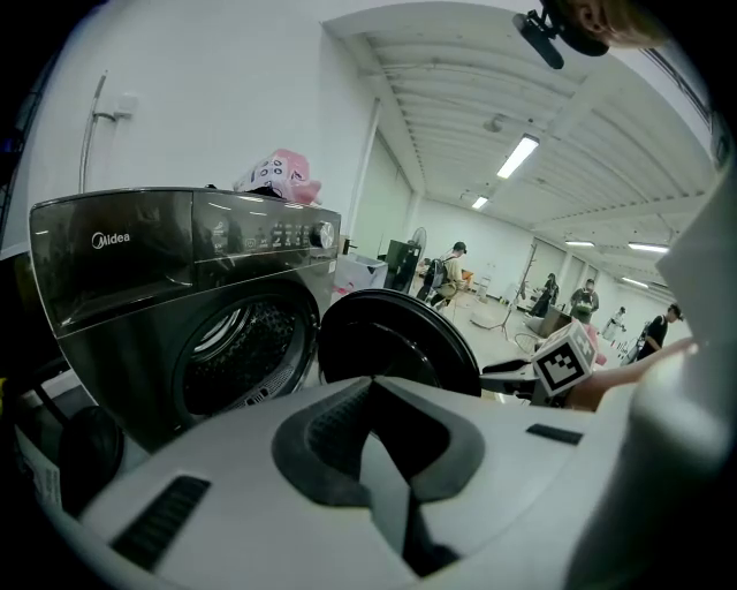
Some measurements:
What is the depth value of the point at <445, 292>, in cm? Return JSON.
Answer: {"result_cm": 250.3}
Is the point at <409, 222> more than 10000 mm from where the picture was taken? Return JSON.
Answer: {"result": false}
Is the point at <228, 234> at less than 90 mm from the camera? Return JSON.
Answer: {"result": false}
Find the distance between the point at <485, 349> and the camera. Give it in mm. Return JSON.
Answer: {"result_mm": 2048}
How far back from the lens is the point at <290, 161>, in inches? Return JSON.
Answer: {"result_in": 15.4}
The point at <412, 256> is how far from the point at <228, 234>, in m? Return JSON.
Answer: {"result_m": 2.700}
